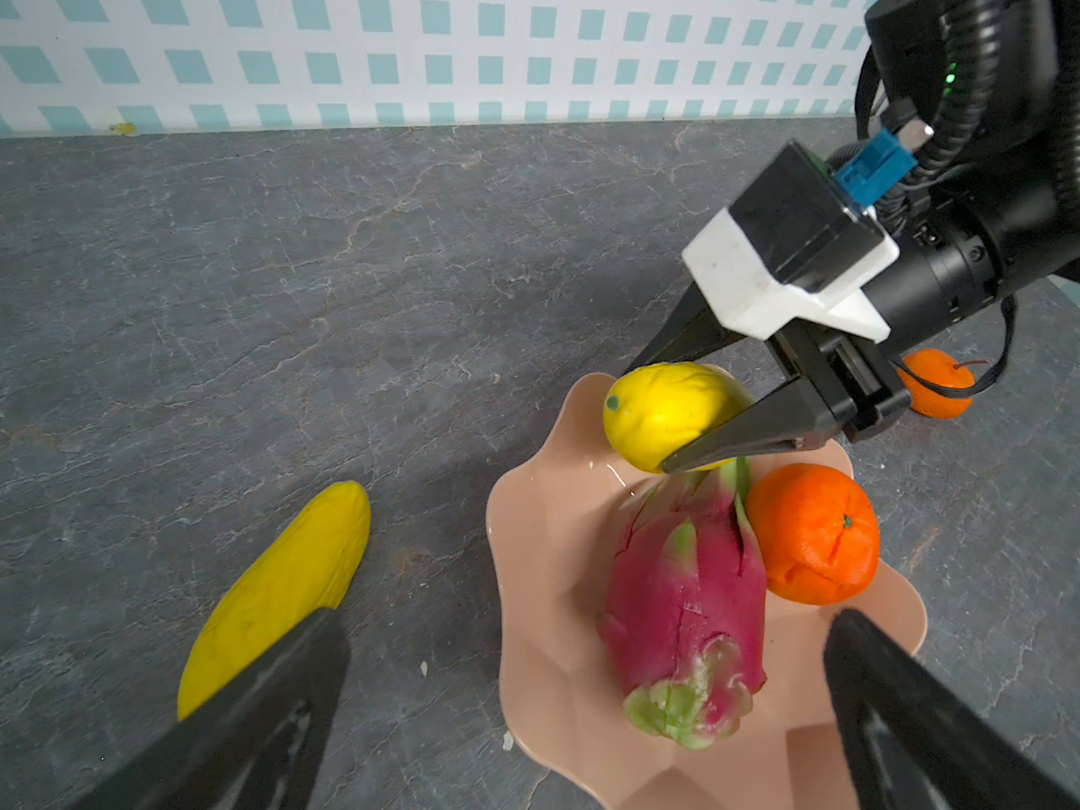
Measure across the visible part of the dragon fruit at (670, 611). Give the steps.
True span ~ 8.8 cm
Opposite edges: (597, 624), (764, 596)
Apparent span = sqrt((764 - 597)**2 + (624 - 596)**2) = 169 px
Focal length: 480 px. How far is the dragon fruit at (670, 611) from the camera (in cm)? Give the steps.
Depth = focal length * true span / apparent span = 480 * 8.8 / 169 = 25.0 cm
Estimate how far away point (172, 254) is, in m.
0.40
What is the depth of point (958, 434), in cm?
44.5
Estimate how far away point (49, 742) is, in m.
0.23
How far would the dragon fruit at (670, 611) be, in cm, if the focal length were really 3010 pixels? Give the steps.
Depth = focal length * true span / apparent span = 3010 * 8.8 / 169 = 156.7 cm
